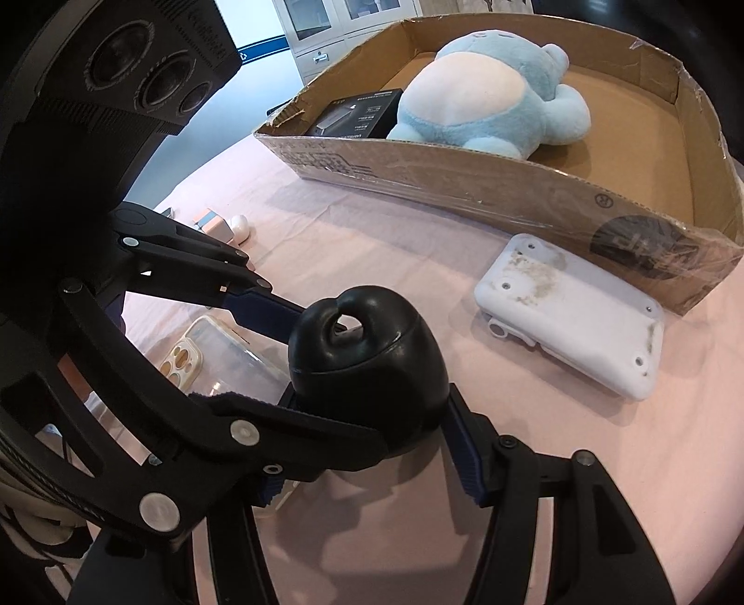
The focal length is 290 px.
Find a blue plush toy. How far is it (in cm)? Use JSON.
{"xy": [492, 93], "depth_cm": 14.3}
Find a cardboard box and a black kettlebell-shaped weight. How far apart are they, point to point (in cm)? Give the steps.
Cardboard box: pixel (585, 196), depth ≈ 10.0 cm
Black kettlebell-shaped weight: pixel (378, 374), depth ≈ 9.1 cm
Offset across the image ≈ 12.4 cm
Depth offset = 10.0 - 9.1 = 0.9 cm
Straight-line distance = √(offset across the image² + depth offset²) = √(12.4² + 0.9²) = 12.4 cm
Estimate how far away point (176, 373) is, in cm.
16.7
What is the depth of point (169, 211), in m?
0.428
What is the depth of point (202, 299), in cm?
10.8
